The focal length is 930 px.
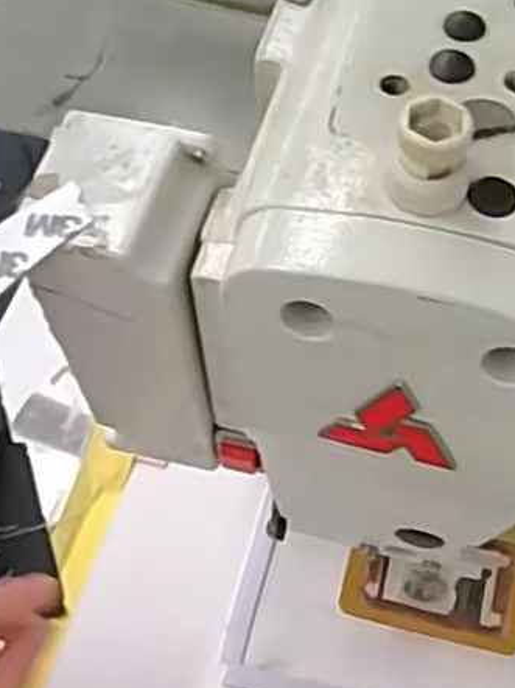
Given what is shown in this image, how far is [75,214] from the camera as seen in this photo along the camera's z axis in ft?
0.785

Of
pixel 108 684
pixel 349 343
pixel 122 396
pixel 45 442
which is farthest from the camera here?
pixel 45 442

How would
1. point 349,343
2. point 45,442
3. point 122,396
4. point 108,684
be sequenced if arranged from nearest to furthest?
point 349,343 < point 122,396 < point 108,684 < point 45,442

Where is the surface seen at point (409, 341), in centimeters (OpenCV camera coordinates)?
(3.7, -0.1, 22.5)

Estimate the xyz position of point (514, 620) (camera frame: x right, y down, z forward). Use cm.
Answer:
(11.1, 11.9, 40.0)

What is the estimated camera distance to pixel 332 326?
228mm

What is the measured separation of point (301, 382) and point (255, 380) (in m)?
0.017

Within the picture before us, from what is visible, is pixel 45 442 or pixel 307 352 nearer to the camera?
pixel 307 352

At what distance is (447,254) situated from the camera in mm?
213

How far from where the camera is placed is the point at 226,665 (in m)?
0.418

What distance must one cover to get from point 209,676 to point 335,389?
0.220m

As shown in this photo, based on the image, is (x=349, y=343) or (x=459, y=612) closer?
(x=349, y=343)

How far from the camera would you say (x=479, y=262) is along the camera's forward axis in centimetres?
21.2

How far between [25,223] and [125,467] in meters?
0.250

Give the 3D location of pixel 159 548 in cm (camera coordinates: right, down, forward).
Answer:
(-4.6, 9.7, 45.1)

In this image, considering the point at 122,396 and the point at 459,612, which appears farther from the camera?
the point at 459,612

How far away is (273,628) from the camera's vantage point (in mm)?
426

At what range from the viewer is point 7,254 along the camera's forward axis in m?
0.236

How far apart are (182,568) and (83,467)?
0.073m

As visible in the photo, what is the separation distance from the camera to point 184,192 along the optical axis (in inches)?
9.83

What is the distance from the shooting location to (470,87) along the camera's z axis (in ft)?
0.788

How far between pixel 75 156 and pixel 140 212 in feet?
0.089

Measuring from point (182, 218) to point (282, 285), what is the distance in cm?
3.9
